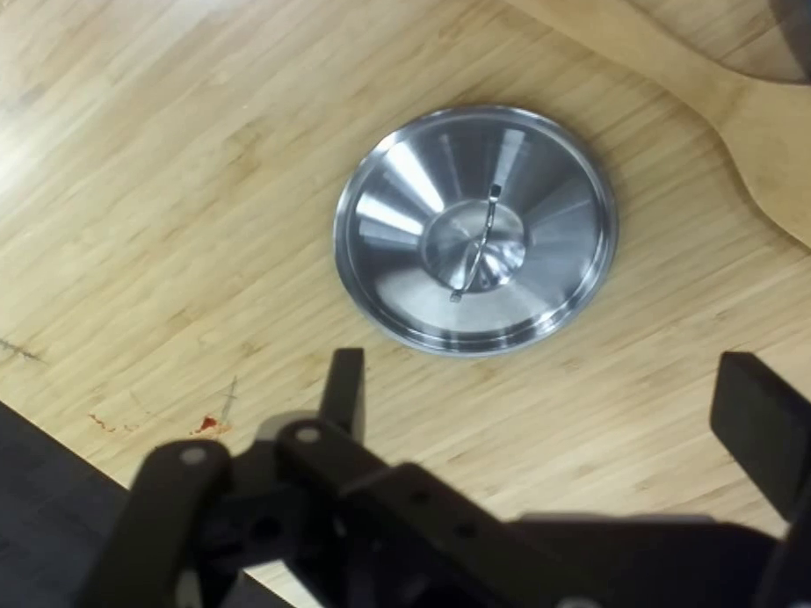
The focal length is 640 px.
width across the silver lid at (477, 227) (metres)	0.118
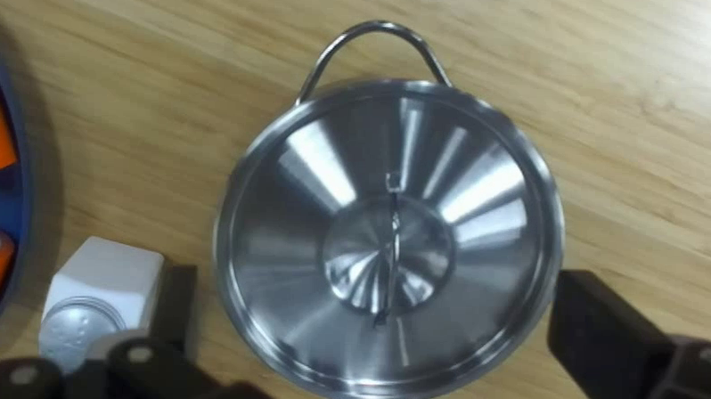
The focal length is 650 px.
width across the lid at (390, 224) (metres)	0.118
